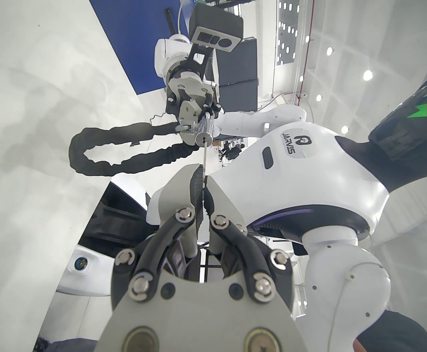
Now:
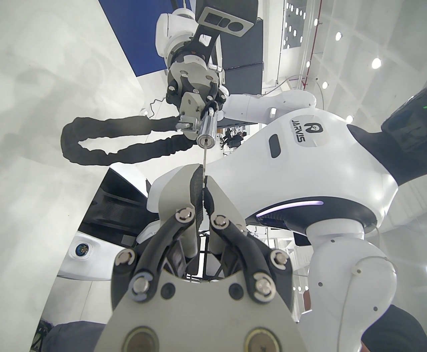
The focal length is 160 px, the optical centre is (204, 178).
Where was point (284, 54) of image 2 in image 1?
[278, 70]
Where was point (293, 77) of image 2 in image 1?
[287, 91]
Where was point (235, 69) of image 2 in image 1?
[231, 85]
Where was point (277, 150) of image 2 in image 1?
[270, 162]
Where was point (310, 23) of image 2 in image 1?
[302, 40]
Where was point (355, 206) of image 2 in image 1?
[347, 213]
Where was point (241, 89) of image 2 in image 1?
[236, 104]
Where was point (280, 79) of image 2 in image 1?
[275, 93]
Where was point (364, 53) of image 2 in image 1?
[355, 66]
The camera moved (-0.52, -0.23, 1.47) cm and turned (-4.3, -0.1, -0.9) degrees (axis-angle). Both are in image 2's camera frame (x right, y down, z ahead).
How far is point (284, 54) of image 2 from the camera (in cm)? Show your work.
Same point in image 1: (278, 70)
Lens distortion: too large to triangulate
Depth ≈ 516.0 cm
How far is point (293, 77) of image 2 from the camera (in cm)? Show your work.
Same point in image 1: (287, 91)
Lens distortion: too large to triangulate
Depth ≈ 558.4 cm
